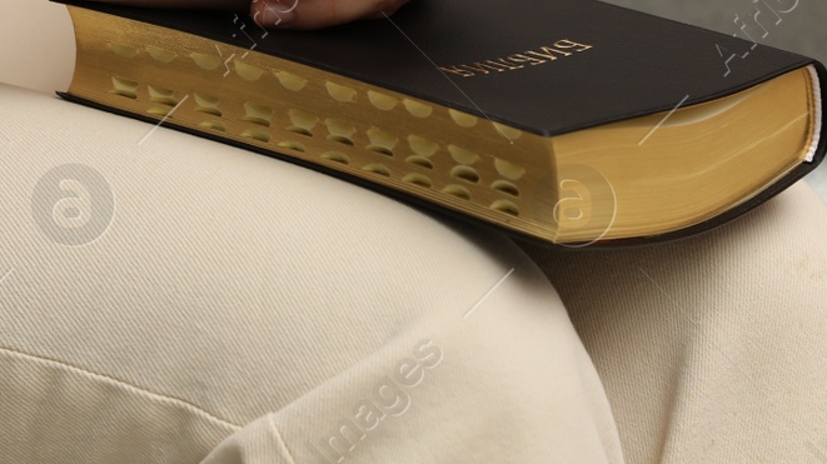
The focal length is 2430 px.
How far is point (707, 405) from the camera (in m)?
0.736
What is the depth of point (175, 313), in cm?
70.0
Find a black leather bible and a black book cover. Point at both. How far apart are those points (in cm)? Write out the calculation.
Black leather bible: pixel (483, 103), depth: about 70.0 cm
Black book cover: pixel (514, 55), depth: about 75.7 cm
Difference across the image: about 1.8 cm
Depth difference = 75.7 - 70.0 = 5.7 cm
Distance = sqrt(difference across the image^2 + depth difference^2) = sqrt(1.8^2 + 5.7^2) = 6.0 cm
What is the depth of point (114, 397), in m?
0.703
